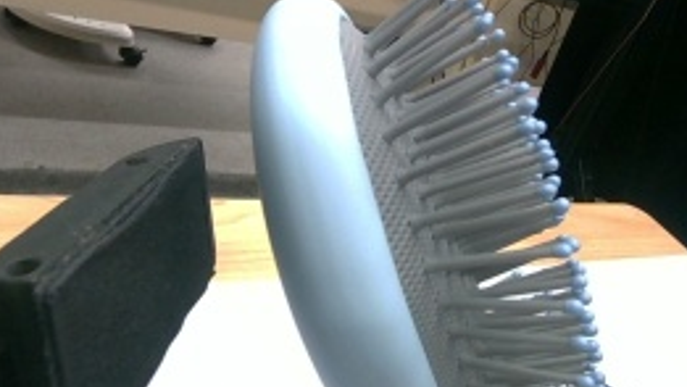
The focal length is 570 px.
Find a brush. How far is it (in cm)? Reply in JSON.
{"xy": [438, 301], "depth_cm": 7.9}
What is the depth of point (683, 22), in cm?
134.7
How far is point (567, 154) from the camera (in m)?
1.42
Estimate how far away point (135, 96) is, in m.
1.56
